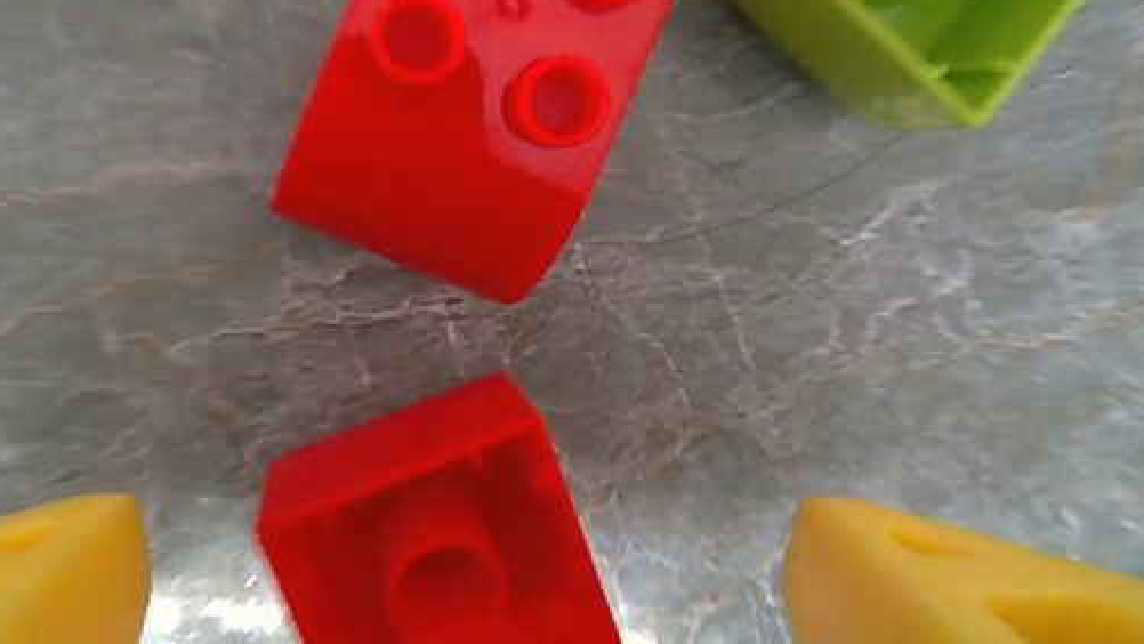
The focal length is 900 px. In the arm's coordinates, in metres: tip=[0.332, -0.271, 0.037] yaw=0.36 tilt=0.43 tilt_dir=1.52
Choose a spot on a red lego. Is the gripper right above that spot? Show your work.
Red lego: pixel (501, 23)
Spot straight below the gripper: (461, 534)
Error right in the picture ≈ 0.005 m
Error up in the picture ≈ 0.054 m
Picture right, in the arm's axes = (cos(yaw), sin(yaw)) = (cos(0.36), sin(0.36)) = (0.936, 0.352)
Picture up, in the arm's axes = (-sin(yaw), cos(yaw)) = (-0.352, 0.936)
Move = error right × picture right + error up × picture up = 0.005 × (0.936, 0.352) + 0.054 × (-0.352, 0.936) = (-0.014, 0.052) m
Goal = tip + move = (0.332, -0.271) + (-0.014, 0.052) = (0.318, -0.219) m
Length of the move = √((-0.014)² + 0.052²) = 0.054 m
Lined up (within 0.02 m)? 0.054 ≥ 0.02, so no
